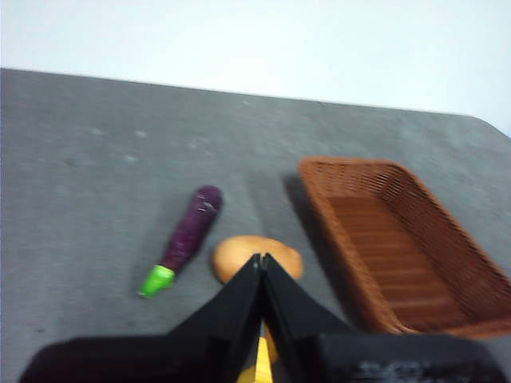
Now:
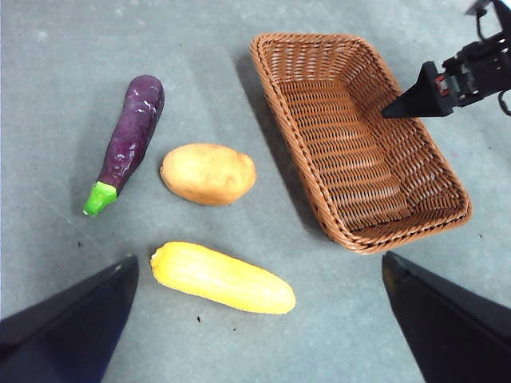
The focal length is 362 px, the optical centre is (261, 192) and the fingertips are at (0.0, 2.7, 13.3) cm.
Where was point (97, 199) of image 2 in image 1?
[154, 281]
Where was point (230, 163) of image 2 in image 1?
[278, 252]
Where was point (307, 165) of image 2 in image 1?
[354, 259]
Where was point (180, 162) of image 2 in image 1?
[233, 247]
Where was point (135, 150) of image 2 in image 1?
[194, 240]
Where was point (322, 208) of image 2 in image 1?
[371, 300]
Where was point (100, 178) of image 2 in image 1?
[159, 262]
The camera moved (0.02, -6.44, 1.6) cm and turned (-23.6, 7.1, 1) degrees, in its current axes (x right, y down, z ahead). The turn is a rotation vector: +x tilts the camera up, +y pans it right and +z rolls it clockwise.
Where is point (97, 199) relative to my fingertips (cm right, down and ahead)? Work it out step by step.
Same point in image 1: (154, 281)
Lens distortion: small
Corrected for the turn = (154, 281) rotated by (23.6, -7.1, -1) degrees = (105, 132)
Shift in y = 132 - 199 = -67 px
Pixels from centre = 132 - 192 = -60 px
Depth = (focal length * move down - pixels from centre * move ahead) / shift = (362 * (-6.44) - (-60) * 1.6) / (-67) = (-2331.28 - (-96)) / (-67) = -2235.28 / (-67) = 33.4 cm
Right of the camera = (x - centre x) * depth / focal length = (97 - 261) * 33.4 / 362 = -15.1 cm
Down from the camera = (y - centre y) * depth / focal length = (199 - 192) * 33.4 / 362 = 0.6 cm
From the fingertips = (right, down, depth) - fingertips = (-15.1, 0.6, 33.4) - (0.0, 2.7, 13.3) = (-15.1, -2.1, 20.1) cm
Between the fingers? no
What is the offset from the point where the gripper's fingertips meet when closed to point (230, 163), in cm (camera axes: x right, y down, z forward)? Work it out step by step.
Same point in image 1: (278, 252)
Lens distortion: small
Corrected for the turn = (278, 252) rotated by (23.6, -7.1, -1) degrees = (232, 100)
Shift in y = 100 - 163 = -63 px
Pixels from centre = 100 - 192 = -92 px
Depth = (focal length * move down - pixels from centre * move ahead) / shift = (362 * (-6.44) - (-92) * 1.6) / (-63) = (-2331.28 - (-147.2)) / (-63) = -2184.08 / (-63) = 34.7 cm
Right of the camera = (x - centre x) * depth / focal length = (230 - 261) * 34.7 / 362 = -3.0 cm
Down from the camera = (y - centre y) * depth / focal length = (163 - 192) * 34.7 / 362 = -2.8 cm
From the fingertips = (right, down, depth) - fingertips = (-3.0, -2.8, 34.7) - (0.0, 2.7, 13.3) = (-3.0, -5.5, 21.4) cm
Between the fingers? no
